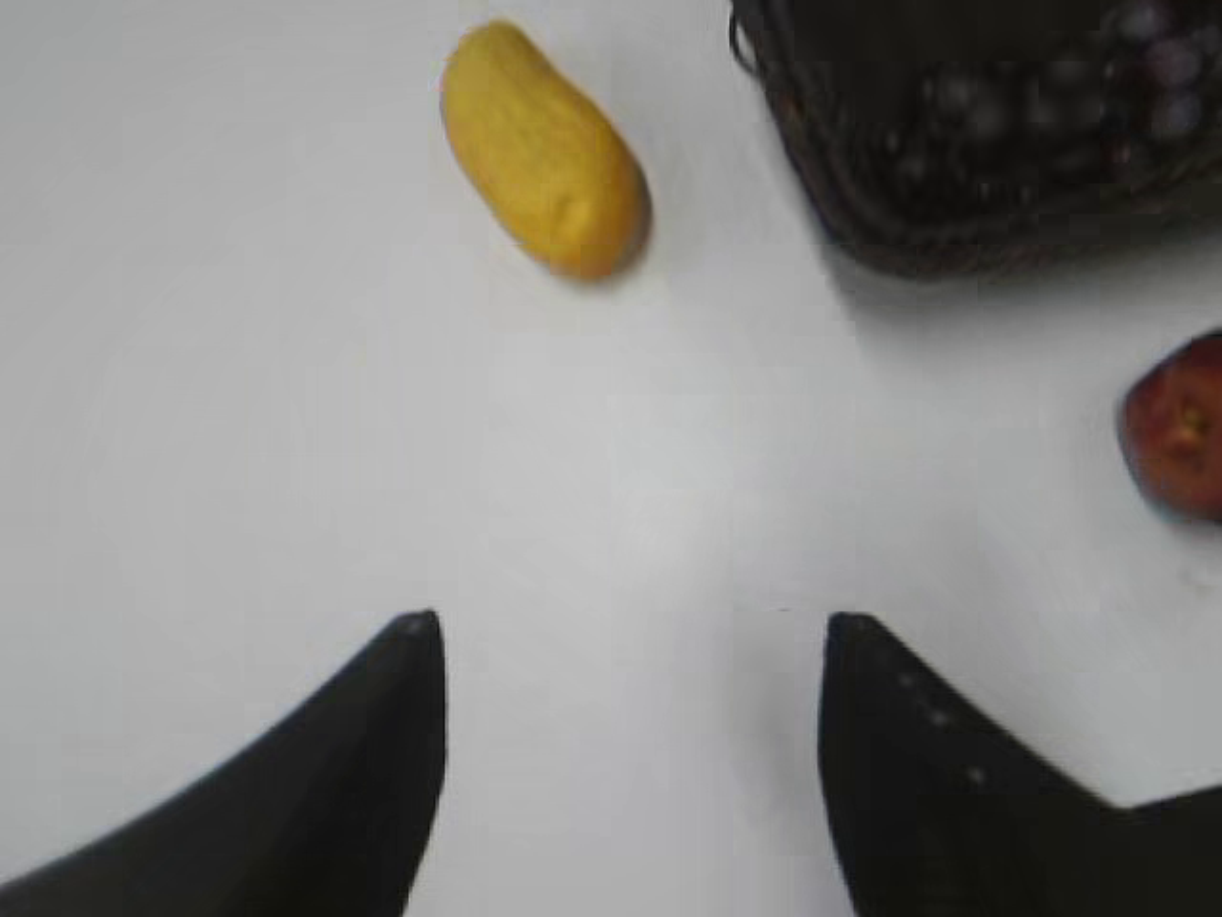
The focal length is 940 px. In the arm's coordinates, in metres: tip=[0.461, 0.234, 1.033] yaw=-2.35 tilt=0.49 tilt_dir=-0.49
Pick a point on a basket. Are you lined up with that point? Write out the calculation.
Basket: at (898, 237)
Where the gripper would land: (716, 571)
Gap right in the picture ≈ 0.060 m
Gap up in the picture ≈ 0.109 m
Picture right, in the arm's axes = (cos(yaw), sin(yaw)) = (cos(-2.35), sin(-2.35)) = (-0.703, -0.711)
Picture up, in the arm's axes = (-sin(yaw), cos(yaw)) = (0.711, -0.703)
Move = gap right × picture right + gap up × picture up = 0.060 × (-0.703, -0.711) + 0.109 × (0.711, -0.703) = (0.035, -0.119) m
New position = tip + move = (0.461, 0.234) + (0.035, -0.119) = (0.496, 0.115) m
Distance to move = √(0.035² + (-0.119)²) = 0.124 m
Lined up (within 0.02 m)? 0.124 ≥ 0.02, so no
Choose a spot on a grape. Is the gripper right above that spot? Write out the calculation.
Grape: at (1041, 98)
Where the gripper would land: (716, 571)
Gap right in the picture ≈ 0.124 m
Gap up in the picture ≈ 0.184 m
Picture right, in the arm's axes = (cos(yaw), sin(yaw)) = (cos(-2.35), sin(-2.35)) = (-0.703, -0.711)
Picture up, in the arm's axes = (-sin(yaw), cos(yaw)) = (0.711, -0.703)
Move = gap right × picture right + gap up × picture up = 0.124 × (-0.703, -0.711) + 0.184 × (0.711, -0.703) = (0.044, -0.218) m
New position = tip + move = (0.461, 0.234) + (0.044, -0.218) = (0.505, 0.016) m
Distance to move = √(0.044² + (-0.218)²) = 0.222 m
Lined up (within 0.02 m)? 0.222 ≥ 0.02, so no
